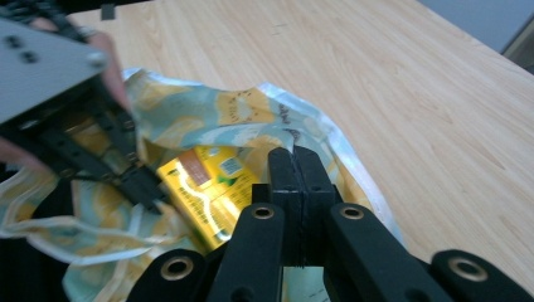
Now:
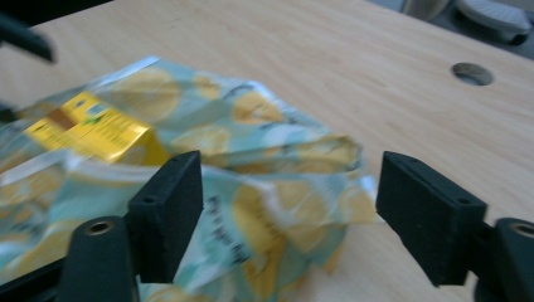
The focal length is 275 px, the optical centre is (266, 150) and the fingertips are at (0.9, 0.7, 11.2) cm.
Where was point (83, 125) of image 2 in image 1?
[218, 182]
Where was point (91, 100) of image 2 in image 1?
[223, 153]
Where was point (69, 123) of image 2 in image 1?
[204, 174]
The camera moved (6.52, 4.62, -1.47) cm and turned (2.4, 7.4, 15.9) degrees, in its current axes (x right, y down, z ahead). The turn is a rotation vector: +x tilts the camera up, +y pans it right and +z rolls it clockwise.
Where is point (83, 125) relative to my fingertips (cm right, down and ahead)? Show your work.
In image 1: (218, 182)
Lens distortion: small
With the camera's turn undone = (218, 182) rotated by (-2.4, -7.4, -15.9) degrees = (193, 212)
Parallax in x = 193 - 83 = 110 px
Pixels from centre = 193 - 266 = -73 px
Depth = (focal length * move right - pixels from centre * move ahead) / parallax = (275 * 6.52 - (-73) * (-1.47)) / 110 = (1793 - 107.31) / 110 = 1685.69 / 110 = 15.3 cm
Right of the camera = (x - centre x) * depth / focal length = (83 - 266) * 15.3 / 275 = -10.2 cm
Down from the camera = (y - centre y) * depth / focal length = (125 - 150) * 15.3 / 275 = -1.4 cm
From the fingertips = (right, down, depth) - fingertips = (-10.2, -1.4, 15.3) - (0.9, 0.7, 11.2) = (-11.1, -2.1, 4.1) cm
Between the fingers? no
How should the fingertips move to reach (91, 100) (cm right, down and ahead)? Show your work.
In image 1: (223, 153)
Lens distortion: small
With the camera's turn undone = (223, 153) rotated by (-2.4, -7.4, -15.9) degrees = (190, 182)
Parallax in x = 190 - 91 = 99 px
Pixels from centre = 190 - 266 = -76 px
Depth = (focal length * move right - pixels from centre * move ahead) / parallax = (275 * 6.52 - (-76) * (-1.47)) / 99 = (1793 - 111.72) / 99 = 1681.28 / 99 = 17.0 cm
Right of the camera = (x - centre x) * depth / focal length = (91 - 266) * 17.0 / 275 = -10.8 cm
Down from the camera = (y - centre y) * depth / focal length = (100 - 150) * 17.0 / 275 = -3.1 cm
From the fingertips = (right, down, depth) - fingertips = (-10.8, -3.1, 17.0) - (0.9, 0.7, 11.2) = (-11.7, -3.8, 5.8) cm
Between the fingers? no
